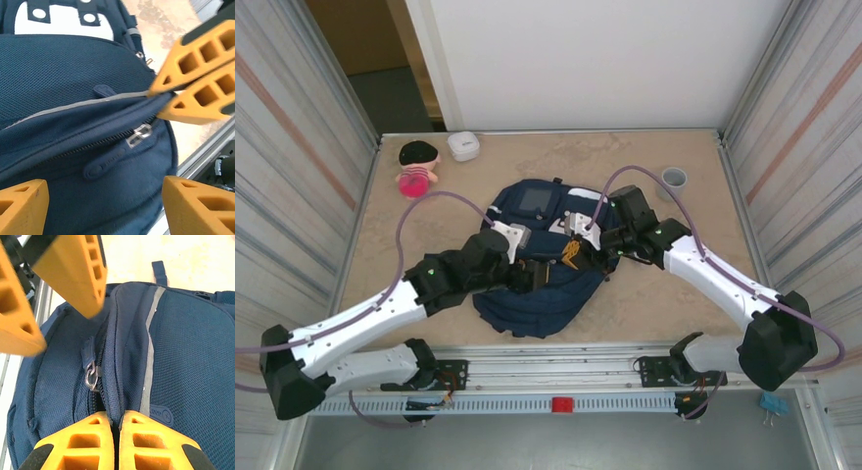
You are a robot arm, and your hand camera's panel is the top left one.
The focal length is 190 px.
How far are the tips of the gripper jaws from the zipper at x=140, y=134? The zipper at x=140, y=134 is 4cm away.
